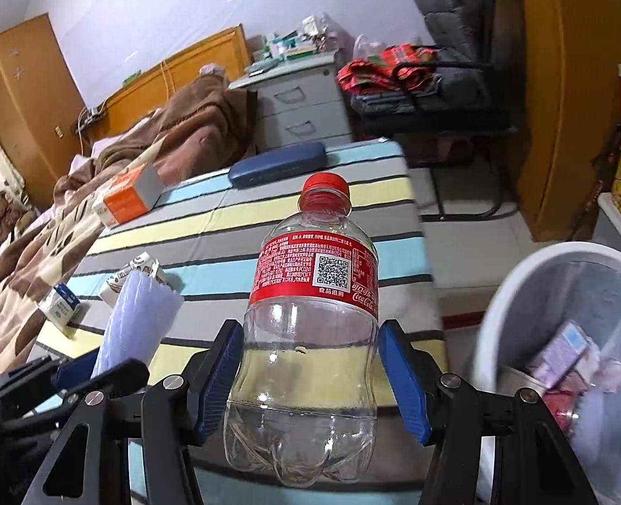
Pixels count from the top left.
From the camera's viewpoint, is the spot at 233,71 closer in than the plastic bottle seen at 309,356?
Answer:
No.
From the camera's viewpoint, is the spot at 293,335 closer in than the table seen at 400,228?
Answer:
Yes.
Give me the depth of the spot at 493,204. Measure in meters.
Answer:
0.89m.
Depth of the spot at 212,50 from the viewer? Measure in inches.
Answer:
42in.
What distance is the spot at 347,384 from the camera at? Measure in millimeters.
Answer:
89mm.
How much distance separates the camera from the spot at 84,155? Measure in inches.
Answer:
55in.
